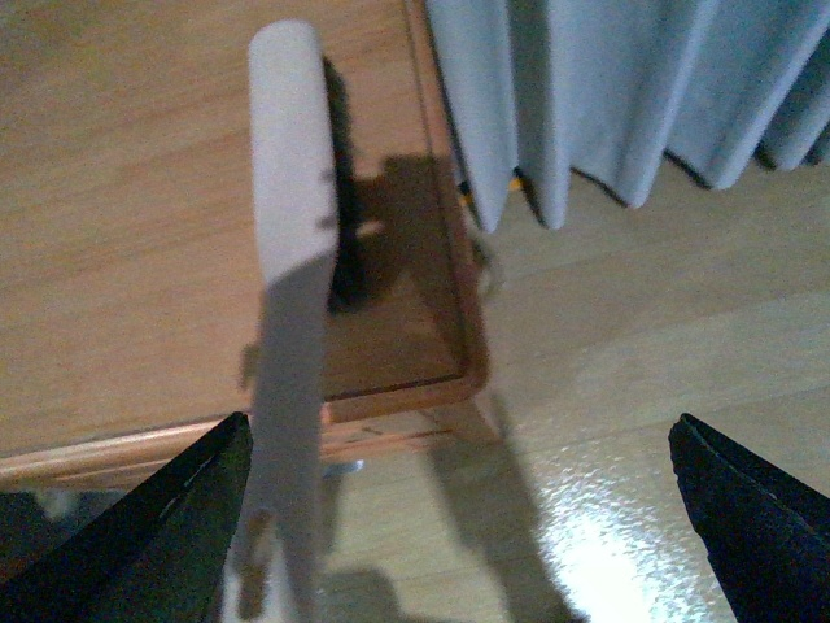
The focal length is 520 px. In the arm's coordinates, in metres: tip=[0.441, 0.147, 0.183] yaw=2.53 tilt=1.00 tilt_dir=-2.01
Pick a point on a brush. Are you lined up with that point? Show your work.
Brush: at (292, 260)
Going straight down, the gripper lands at: (546, 549)
Gap right in the image ≈ -0.073 m
Gap up in the image ≈ 0.085 m
Image right, in the arm's axes = (cos(yaw), sin(yaw)) = (cos(2.53), sin(2.53)) = (-0.819, 0.574)
Image up, in the arm's axes = (-sin(yaw), cos(yaw)) = (-0.574, -0.819)
Move = gap right × image right + gap up × image up = -0.073 × (-0.819, 0.574) + 0.085 × (-0.574, -0.819) = (0.011, -0.112) m
Target = tip + move = (0.441, 0.147) + (0.011, -0.112) = (0.452, 0.035) m
Distance to move = √(0.011² + (-0.112)²) = 0.113 m
Lined up (within 0.02 m)? 0.113 ≥ 0.02, so no
